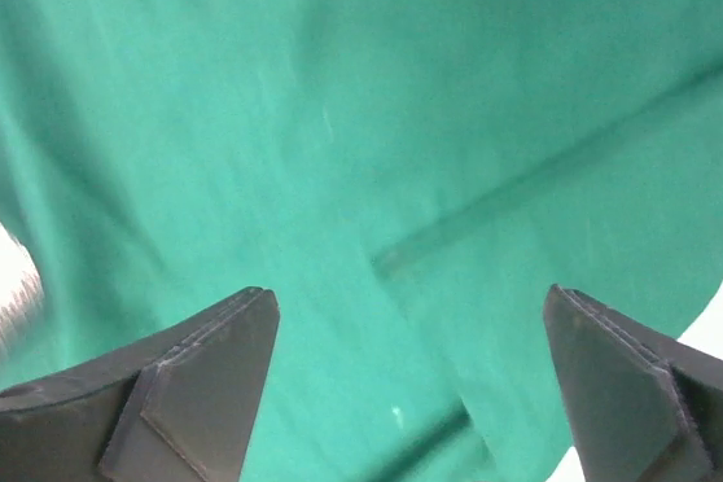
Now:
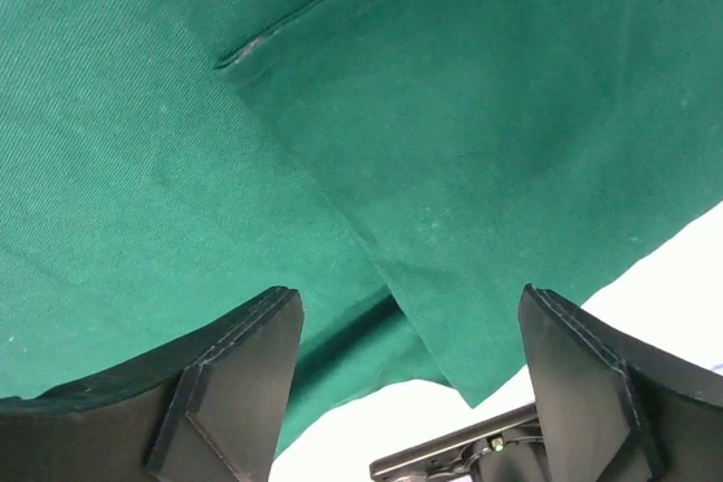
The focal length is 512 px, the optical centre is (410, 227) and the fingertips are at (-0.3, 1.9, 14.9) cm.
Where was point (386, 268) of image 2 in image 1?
[457, 386]
